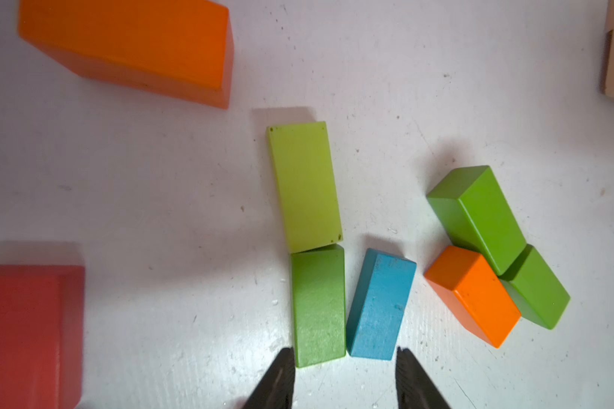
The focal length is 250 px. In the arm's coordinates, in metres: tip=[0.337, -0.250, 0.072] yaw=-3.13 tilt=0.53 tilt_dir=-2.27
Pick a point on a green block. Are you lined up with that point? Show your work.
Green block: at (319, 305)
Going straight down, the gripper lands at: (313, 312)
Gap right in the image ≈ 0.003 m
Gap up in the image ≈ 0.004 m
Image right, in the arm's axes = (cos(yaw), sin(yaw)) = (cos(-3.13), sin(-3.13)) = (-1.000, -0.012)
Image up, in the arm's axes = (-sin(yaw), cos(yaw)) = (0.012, -1.000)
Move = gap right × image right + gap up × image up = 0.003 × (-1.000, -0.012) + 0.004 × (0.012, -1.000) = (-0.003, -0.004) m
New position = tip + move = (0.337, -0.250) + (-0.003, -0.004) = (0.334, -0.254) m
Length of the move = √((-0.003)² + (-0.004)²) = 0.005 m
Lined up (within 0.02 m)? 0.005 < 0.02, so yes
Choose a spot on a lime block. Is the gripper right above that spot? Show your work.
Lime block: at (305, 186)
Going straight down, the gripper lands at: (313, 312)
Gap right in the image ≈ -0.004 m
Gap up in the image ≈ 0.064 m
Image right, in the arm's axes = (cos(yaw), sin(yaw)) = (cos(-3.13), sin(-3.13)) = (-1.000, -0.012)
Image up, in the arm's axes = (-sin(yaw), cos(yaw)) = (0.012, -1.000)
Move = gap right × image right + gap up × image up = -0.004 × (-1.000, -0.012) + 0.064 × (0.012, -1.000) = (0.005, -0.064) m
New position = tip + move = (0.337, -0.250) + (0.005, -0.064) = (0.342, -0.314) m
Length of the move = √(0.005² + (-0.064)²) = 0.064 m
Lined up (within 0.02 m)? 0.064 ≥ 0.02, so no
